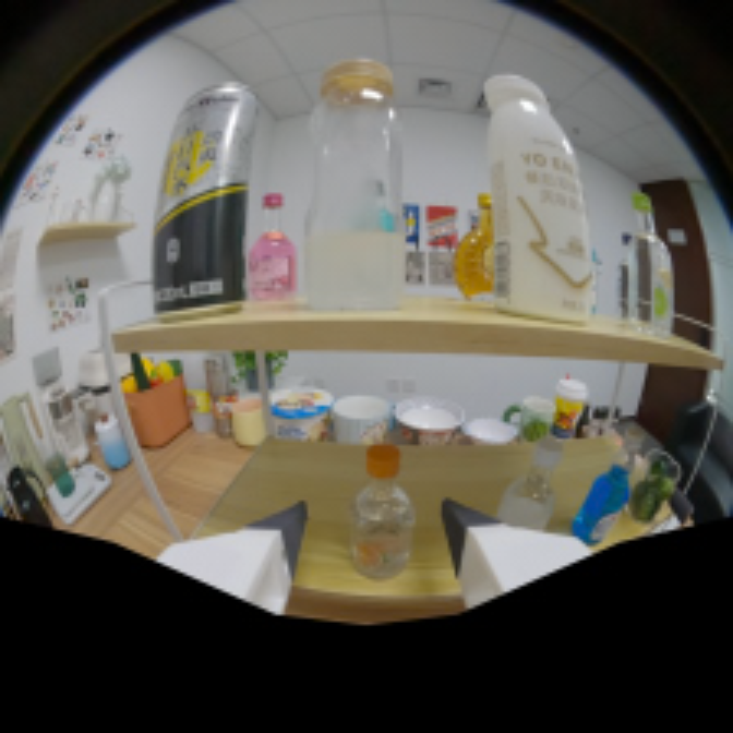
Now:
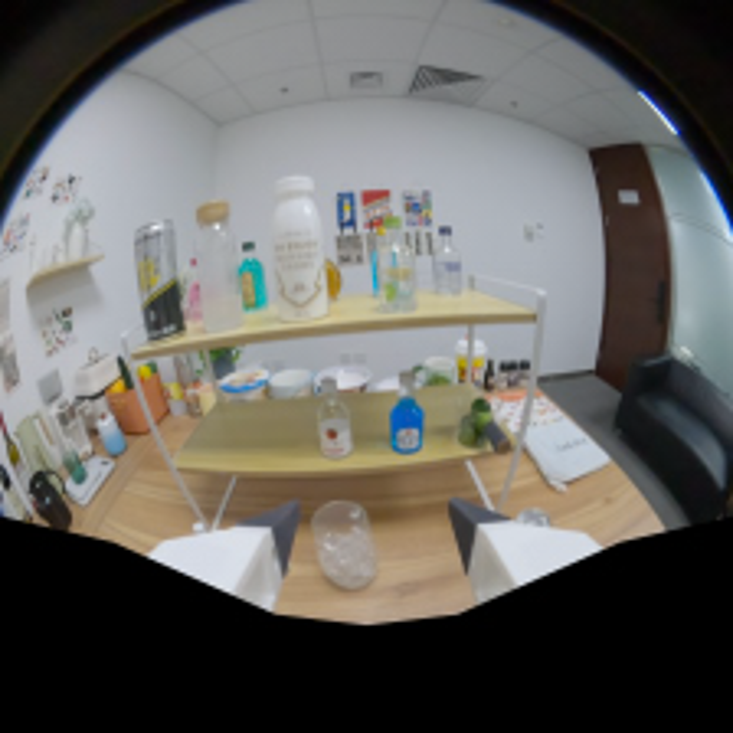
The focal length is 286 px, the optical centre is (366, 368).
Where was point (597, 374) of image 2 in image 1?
[638, 421]
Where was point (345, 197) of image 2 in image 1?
[410, 211]
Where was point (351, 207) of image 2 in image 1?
[415, 222]
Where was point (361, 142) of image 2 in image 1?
[428, 154]
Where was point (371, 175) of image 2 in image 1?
[437, 190]
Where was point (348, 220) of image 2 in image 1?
[411, 236]
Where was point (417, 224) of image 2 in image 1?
hidden
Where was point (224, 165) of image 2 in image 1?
[280, 161]
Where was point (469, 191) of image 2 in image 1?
hidden
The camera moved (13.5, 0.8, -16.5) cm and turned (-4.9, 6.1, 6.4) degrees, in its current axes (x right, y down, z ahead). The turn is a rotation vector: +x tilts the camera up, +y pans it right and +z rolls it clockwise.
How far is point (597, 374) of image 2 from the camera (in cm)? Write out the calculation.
Same point in image 1: (638, 421)
Lens distortion: too large to triangulate
Estimated depth ≈ 234.3 cm
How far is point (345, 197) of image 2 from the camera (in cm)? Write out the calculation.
Same point in image 1: (410, 211)
Lens distortion: too large to triangulate
Estimated depth ≈ 177.1 cm
